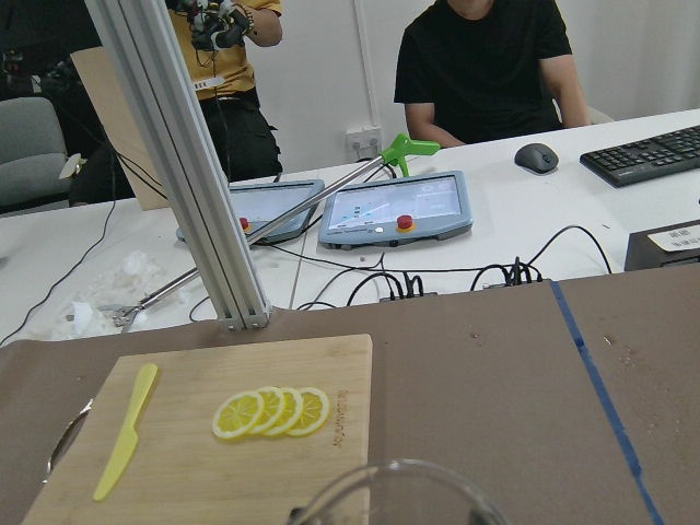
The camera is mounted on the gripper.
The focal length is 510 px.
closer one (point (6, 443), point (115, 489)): Point (115, 489).
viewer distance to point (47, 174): 88 inches.
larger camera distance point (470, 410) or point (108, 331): Point (108, 331).
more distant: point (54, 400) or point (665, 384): Point (54, 400).
